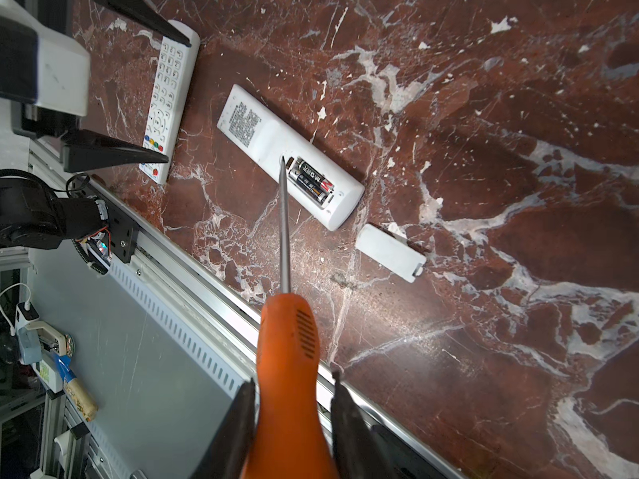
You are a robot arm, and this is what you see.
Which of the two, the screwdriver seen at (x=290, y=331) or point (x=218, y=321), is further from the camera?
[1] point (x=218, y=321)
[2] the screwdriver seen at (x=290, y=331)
[1]

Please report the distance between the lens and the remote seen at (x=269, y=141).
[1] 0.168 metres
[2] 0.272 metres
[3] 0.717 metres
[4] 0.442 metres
[2]

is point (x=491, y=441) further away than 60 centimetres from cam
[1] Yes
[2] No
[2]

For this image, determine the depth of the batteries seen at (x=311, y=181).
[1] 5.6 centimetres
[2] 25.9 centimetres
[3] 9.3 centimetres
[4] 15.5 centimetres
[2]

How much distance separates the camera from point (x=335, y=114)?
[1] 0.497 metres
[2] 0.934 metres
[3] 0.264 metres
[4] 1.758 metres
[3]

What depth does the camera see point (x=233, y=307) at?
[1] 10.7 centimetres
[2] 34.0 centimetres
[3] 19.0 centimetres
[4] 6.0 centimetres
[2]

